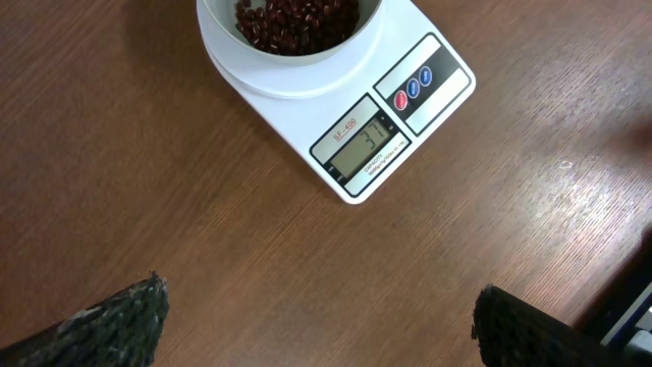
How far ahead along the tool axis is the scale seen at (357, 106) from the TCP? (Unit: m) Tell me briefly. Around 0.198 m forward.
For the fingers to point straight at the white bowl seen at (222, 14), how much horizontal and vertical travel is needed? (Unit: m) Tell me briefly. Slide 0.069 m left and 0.077 m up.
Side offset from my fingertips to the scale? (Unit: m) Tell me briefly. Maybe 0.025 m right.
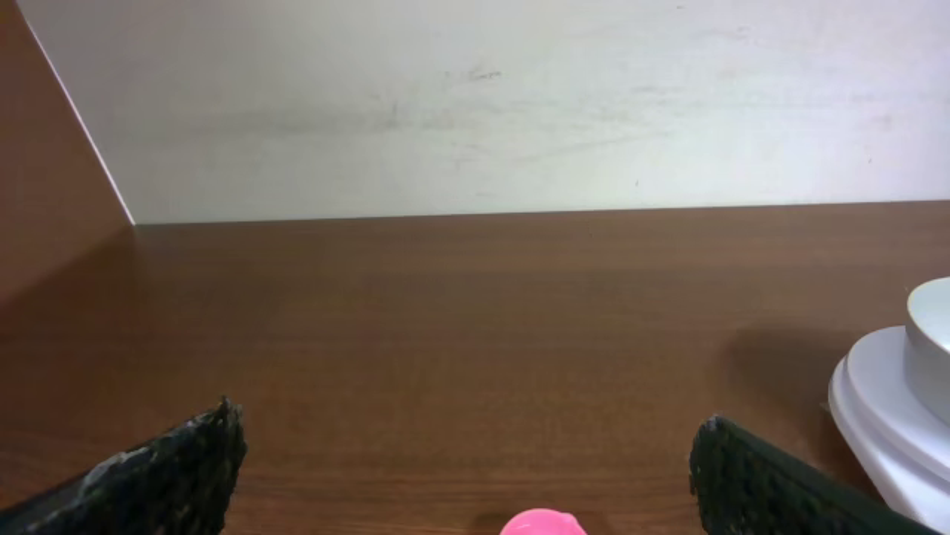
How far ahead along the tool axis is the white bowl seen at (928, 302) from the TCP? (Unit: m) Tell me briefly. Around 0.162 m forward.
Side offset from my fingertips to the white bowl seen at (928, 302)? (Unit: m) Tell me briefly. Maybe 0.255 m right.
